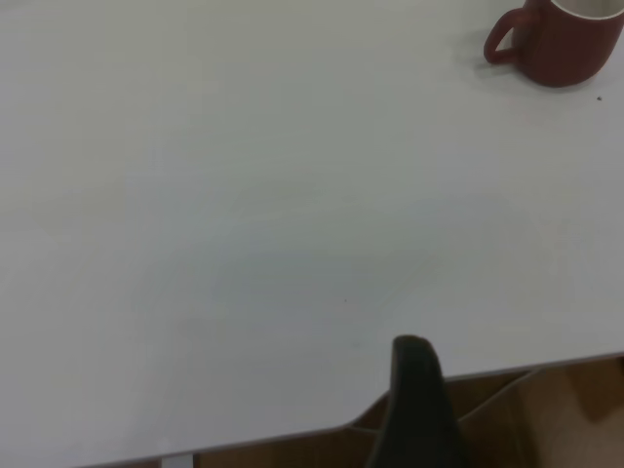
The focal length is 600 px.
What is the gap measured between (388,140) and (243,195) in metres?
0.146

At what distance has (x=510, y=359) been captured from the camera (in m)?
0.470

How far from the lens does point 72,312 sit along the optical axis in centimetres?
48.8

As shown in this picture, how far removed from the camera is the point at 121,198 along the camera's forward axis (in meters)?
0.535

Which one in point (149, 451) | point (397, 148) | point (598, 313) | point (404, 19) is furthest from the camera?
point (404, 19)

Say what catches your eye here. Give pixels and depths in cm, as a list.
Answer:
- brown floor (547,419): 121.1 cm

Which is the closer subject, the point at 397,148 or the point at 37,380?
the point at 37,380

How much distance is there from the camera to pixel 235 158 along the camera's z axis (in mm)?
554

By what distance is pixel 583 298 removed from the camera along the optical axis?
1.615ft

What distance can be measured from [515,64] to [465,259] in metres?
0.225

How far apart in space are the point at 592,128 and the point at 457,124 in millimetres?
126

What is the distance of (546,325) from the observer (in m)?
0.482

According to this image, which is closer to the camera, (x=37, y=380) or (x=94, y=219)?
(x=37, y=380)

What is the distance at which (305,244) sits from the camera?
515 mm

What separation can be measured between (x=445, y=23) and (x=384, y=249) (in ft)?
0.896

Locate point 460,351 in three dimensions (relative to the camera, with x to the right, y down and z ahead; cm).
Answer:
(11.2, 8.7, 47.2)

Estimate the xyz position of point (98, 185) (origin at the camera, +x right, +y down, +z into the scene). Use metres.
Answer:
(-0.198, -0.050, 0.541)

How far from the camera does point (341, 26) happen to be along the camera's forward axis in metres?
0.628
